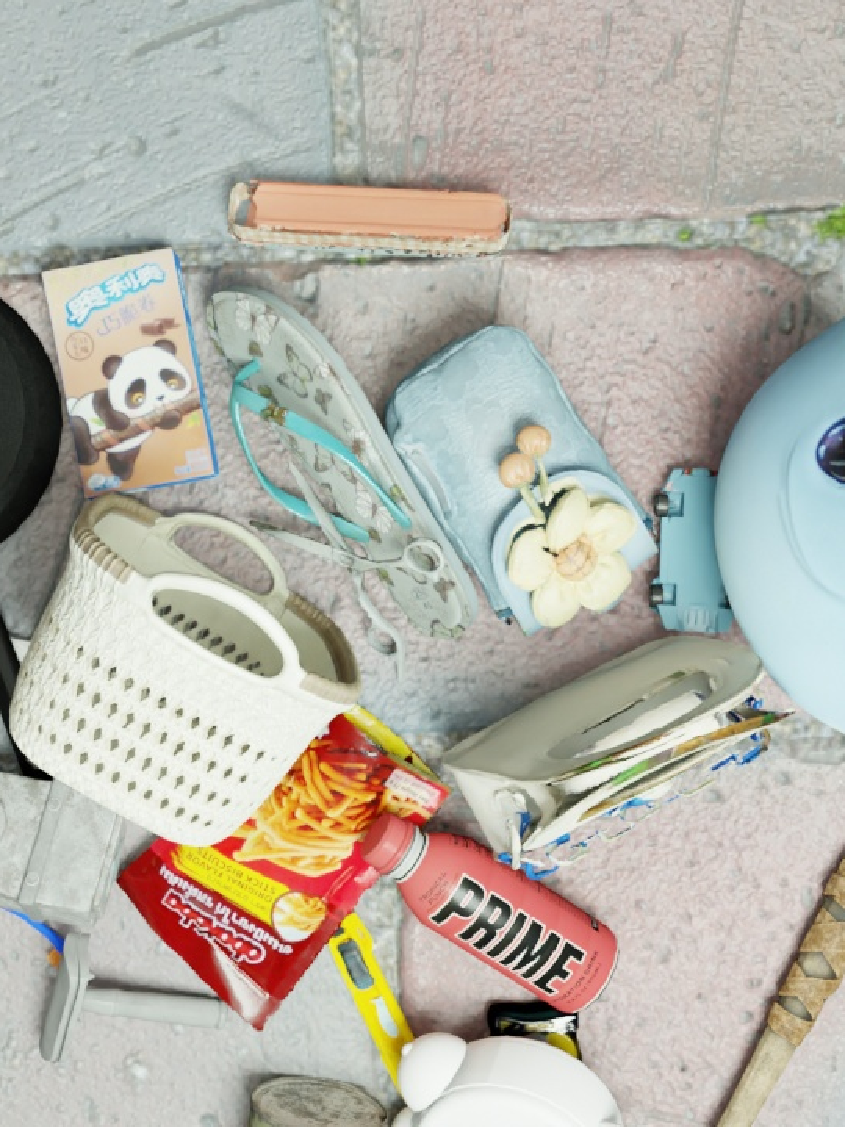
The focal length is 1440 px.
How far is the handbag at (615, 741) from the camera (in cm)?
85.4
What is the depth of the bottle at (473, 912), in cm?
91.6
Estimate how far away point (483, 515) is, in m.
0.84
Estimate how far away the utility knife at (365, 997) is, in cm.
96.0
